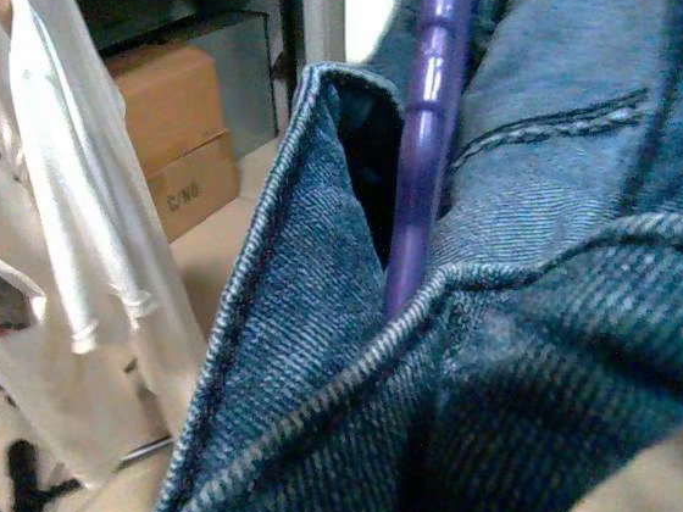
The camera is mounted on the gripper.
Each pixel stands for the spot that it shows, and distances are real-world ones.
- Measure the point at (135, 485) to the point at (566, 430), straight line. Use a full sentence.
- As the crow flies, the point at (135, 485) to the point at (566, 430) is 86.5 centimeters.
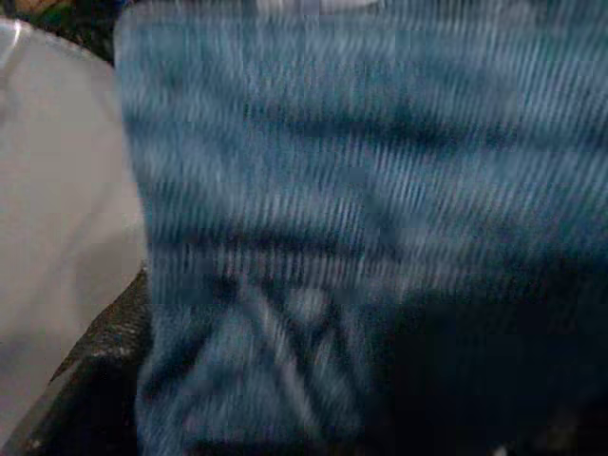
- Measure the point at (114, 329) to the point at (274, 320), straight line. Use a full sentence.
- As the crow flies, the point at (114, 329) to the point at (274, 320) is 2.6 centimeters.
